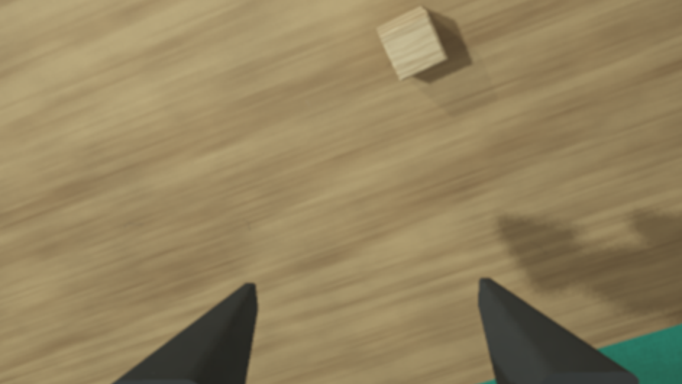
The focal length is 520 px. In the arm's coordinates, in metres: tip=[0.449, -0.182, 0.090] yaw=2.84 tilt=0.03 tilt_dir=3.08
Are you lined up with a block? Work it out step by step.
Block: at (411, 44)
Going straight down, the gripper lands at: (355, 120)
Offset right in the image ~ 0.028 m
Offset up in the image ~ 0.048 m
Image right, in the arm's axes = (cos(yaw), sin(yaw)) = (cos(2.84), sin(2.84)) = (-0.955, 0.297)
Image up, in the arm's axes = (-sin(yaw), cos(yaw)) = (-0.297, -0.955)
Move = offset right * image right + offset up * image up = 0.028 * (-0.955, 0.297) + 0.048 * (-0.297, -0.955) = (-0.041, -0.038) m
Target = tip + move = (0.449, -0.182) + (-0.041, -0.038) = (0.408, -0.220) m
Length of the move = sqrt((-0.041)**2 + (-0.038)**2) = 0.056 m
Lined up (within 0.02 m)? 0.056 >= 0.02, so no
